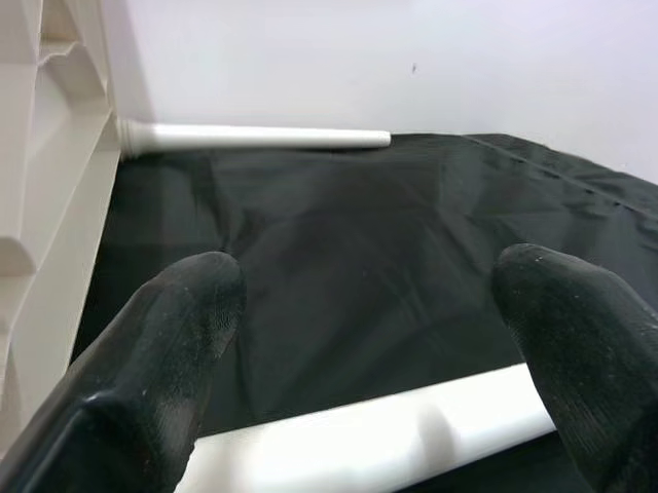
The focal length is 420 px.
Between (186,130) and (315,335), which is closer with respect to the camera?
(315,335)

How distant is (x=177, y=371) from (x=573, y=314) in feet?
0.218

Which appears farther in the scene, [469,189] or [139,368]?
[469,189]

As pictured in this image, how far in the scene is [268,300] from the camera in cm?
27.5

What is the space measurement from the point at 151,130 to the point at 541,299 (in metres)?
0.523

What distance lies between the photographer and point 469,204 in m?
0.466

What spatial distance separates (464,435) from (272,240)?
23.1 cm

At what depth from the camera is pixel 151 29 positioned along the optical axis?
1.788 ft

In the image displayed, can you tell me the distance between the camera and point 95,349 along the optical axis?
2.36 inches

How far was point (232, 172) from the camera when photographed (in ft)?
1.660

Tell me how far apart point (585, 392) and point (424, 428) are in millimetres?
104

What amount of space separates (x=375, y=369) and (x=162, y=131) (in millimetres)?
424

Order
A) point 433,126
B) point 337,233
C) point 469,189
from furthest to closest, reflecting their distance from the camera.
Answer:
point 433,126
point 469,189
point 337,233

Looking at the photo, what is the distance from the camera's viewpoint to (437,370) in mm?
229

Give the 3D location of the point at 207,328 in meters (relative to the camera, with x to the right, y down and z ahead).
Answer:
(-0.024, 0.016, 0.077)

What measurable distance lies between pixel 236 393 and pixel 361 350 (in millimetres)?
74

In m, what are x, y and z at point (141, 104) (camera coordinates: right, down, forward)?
(-0.269, -0.192, 0.577)

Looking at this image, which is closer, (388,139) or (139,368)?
(139,368)

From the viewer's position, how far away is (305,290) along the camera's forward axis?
29.0 centimetres

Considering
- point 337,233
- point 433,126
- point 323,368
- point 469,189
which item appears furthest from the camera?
point 433,126

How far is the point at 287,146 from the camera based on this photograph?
1.845 ft

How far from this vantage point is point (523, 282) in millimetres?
88

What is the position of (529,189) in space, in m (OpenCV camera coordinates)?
(0.249, -0.068, 0.536)
